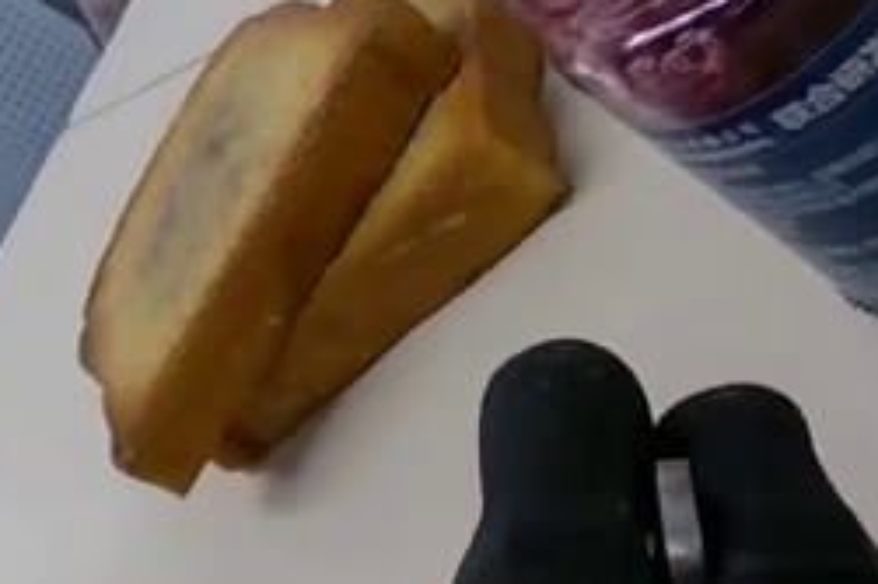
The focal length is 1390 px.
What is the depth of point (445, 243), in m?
0.28
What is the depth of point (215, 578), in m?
0.31
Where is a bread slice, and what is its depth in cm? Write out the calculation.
Pixel: (292, 127)
Edges: (110, 419), (371, 1)
Size in pixels = √((371 - 110)² + (419 - 1)²) = 493 px
Physical size ≈ 10.5 cm
Depth = focal length × physical size / size in pixels = 1390 × 10.5 / 493 = 29.6 cm
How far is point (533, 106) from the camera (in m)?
0.28
